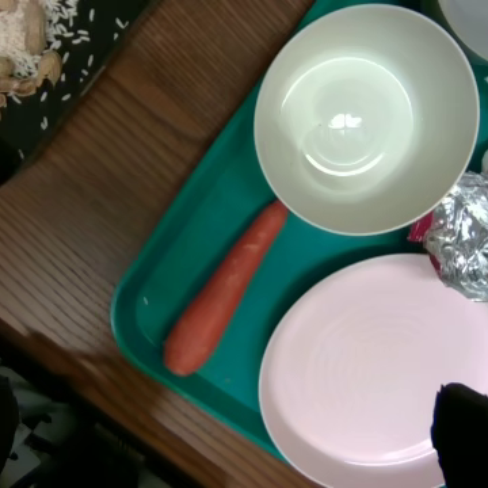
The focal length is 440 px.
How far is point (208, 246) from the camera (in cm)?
29.5
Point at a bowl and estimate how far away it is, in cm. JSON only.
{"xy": [368, 106], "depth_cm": 27.1}
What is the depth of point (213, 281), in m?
0.28
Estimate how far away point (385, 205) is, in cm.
26.4
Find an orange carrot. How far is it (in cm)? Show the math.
Location: (202, 324)
Edge pixels: (211, 277), (242, 297)
Size in the image = √((242 − 211)² + (297 − 277)²) = 37 px
True size ≈ 2.4 cm
Depth = focal length × true size / size in the image = 440 × 2.4 / 37 = 28.5 cm
